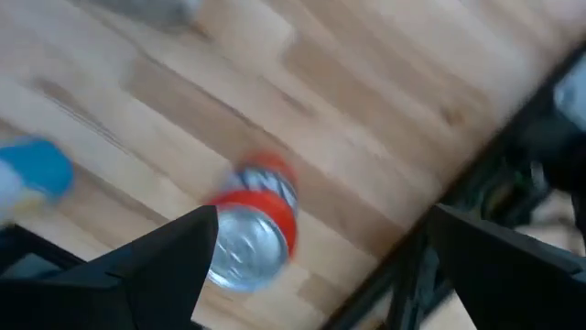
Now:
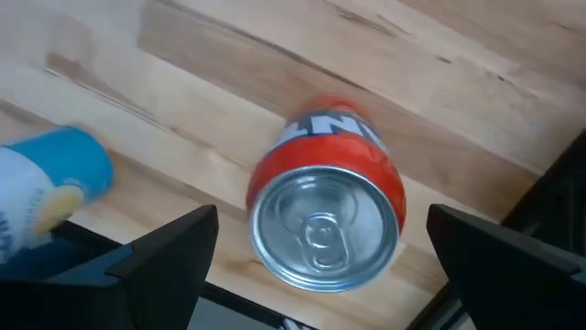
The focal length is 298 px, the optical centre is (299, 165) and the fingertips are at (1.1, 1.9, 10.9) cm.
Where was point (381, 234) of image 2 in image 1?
[277, 254]
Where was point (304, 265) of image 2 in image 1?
[226, 270]
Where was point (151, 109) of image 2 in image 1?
[119, 135]
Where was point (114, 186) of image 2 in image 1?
[68, 194]
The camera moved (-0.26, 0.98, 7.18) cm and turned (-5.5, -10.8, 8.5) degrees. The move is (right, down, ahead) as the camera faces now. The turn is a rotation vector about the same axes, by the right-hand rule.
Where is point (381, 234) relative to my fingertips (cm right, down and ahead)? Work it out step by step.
In image 1: (277, 254)
Lens distortion: small
Without the rotation = (277, 254) rotated by (5.5, 10.8, -8.5) degrees = (344, 222)
Disparity in x = 344 − 381 = -37 px
Pixels from centre = 344 − 299 = 45 px
Depth = (focal length × move right − pixels from centre × move ahead) / disparity = (298 × (-0.26) − 45 × 7.18) / (-37) = (-77.48 − 323.1) / (-37) = -400.58 / (-37) = 10.8 cm
Right of the camera = (x − centre x) × depth / focal length = (381 − 299) × 10.8 / 298 = 3.0 cm
Down from the camera = (y − centre y) × depth / focal length = (234 − 165) × 10.8 / 298 = 2.5 cm
Offset = (right, down, depth) − fingertips = (3.0, 2.5, 10.8) − (1.1, 1.9, 10.9) = (1.9, 0.6, -0.1) cm
Between the fingers? yes
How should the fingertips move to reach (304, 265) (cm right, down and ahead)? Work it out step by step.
In image 1: (226, 270)
Lens distortion: small
Without the rotation = (226, 270) rotated by (5.5, 10.8, -8.5) degrees = (298, 242)
Disparity in y = 242 − 265 = -23 px
Pixels from centre = 242 − 165 = 77 px
Depth = (focal length × move down − pixels from centre × move ahead) / disparity = (298 × 0.98 − 77 × 7.18) / (-23) = (292.04 − 552.86) / (-23) = -260.82 / (-23) = 11.3 cm
Right of the camera = (x − centre x) × depth / focal length = (304 − 299) × 11.3 / 298 = 0.2 cm
Down from the camera = (y − centre y) × depth / focal length = (265 − 165) × 11.3 / 298 = 3.8 cm
Offset = (right, down, depth) − fingertips = (0.2, 3.8, 11.3) − (1.1, 1.9, 10.9) = (-0.9, 1.9, 0.4) cm
Between the fingers? no
